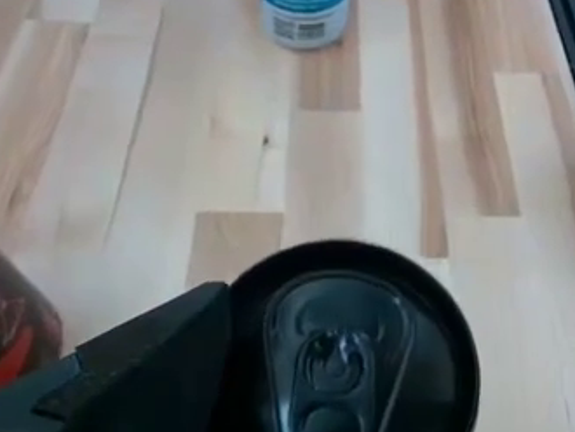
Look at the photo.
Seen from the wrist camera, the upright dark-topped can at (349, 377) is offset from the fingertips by 1.1 centimetres to the left.
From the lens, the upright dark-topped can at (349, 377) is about 12.0 centimetres away.
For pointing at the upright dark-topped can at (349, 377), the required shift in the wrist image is down.
